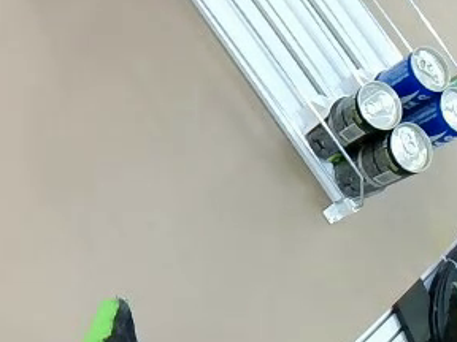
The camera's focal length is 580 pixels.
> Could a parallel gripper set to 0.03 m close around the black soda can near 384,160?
no
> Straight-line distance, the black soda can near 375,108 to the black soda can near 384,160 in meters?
~0.053 m
